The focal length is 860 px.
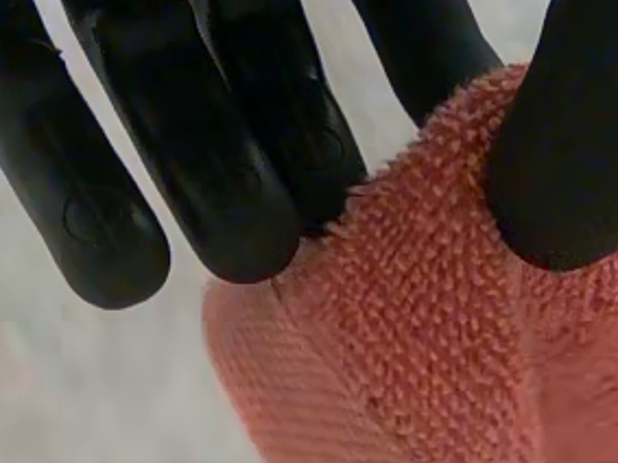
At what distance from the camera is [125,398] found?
0.601m

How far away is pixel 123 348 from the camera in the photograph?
1.991ft

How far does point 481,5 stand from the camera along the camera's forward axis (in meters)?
0.732

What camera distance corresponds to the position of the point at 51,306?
599 mm

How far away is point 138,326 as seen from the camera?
0.612 m

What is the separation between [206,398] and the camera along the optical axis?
2.019ft
